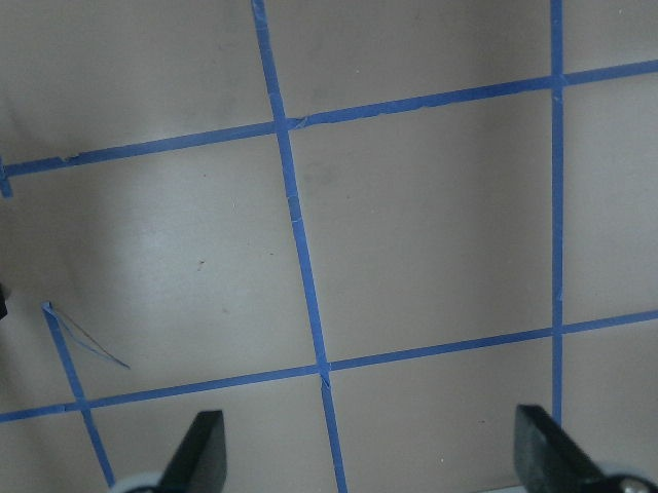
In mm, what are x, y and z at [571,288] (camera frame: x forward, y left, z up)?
(470, -236, -41)

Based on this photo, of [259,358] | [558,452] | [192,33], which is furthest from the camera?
[259,358]

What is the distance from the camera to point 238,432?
1.663ft

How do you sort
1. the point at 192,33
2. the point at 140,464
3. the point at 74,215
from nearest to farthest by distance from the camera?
the point at 192,33 → the point at 74,215 → the point at 140,464

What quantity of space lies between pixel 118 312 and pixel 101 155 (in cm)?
14.9

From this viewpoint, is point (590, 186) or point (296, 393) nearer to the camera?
point (590, 186)

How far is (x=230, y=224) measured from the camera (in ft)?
1.428

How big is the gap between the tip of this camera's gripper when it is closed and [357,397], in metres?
0.354

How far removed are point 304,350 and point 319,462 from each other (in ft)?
0.461

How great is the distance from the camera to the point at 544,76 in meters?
0.406

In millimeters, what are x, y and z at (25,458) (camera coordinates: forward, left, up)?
(506, 326, -226)

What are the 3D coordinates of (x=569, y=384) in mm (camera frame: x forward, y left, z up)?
(506, -252, -146)

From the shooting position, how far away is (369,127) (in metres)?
0.413

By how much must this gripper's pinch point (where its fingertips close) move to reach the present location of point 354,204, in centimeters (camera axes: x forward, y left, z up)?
(27.4, -0.9, 9.6)

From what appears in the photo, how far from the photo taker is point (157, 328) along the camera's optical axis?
1.523 ft

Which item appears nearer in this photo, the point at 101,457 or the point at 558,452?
the point at 558,452

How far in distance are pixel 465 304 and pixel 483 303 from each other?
1.9cm

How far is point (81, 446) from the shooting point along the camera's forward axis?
1.653 ft

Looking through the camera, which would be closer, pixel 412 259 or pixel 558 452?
pixel 558 452

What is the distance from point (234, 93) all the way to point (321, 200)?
0.117m

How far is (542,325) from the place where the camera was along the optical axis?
18.96 inches

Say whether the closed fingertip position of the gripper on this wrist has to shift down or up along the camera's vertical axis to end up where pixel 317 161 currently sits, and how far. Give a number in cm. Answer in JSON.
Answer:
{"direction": "up", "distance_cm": 13.2}

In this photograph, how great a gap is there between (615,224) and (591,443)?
255mm

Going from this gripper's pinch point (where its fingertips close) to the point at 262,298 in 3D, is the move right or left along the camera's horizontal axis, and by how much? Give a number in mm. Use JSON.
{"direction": "left", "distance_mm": 78}

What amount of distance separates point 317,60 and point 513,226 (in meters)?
0.233

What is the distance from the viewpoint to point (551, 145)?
0.425 metres

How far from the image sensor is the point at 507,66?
1.320 ft
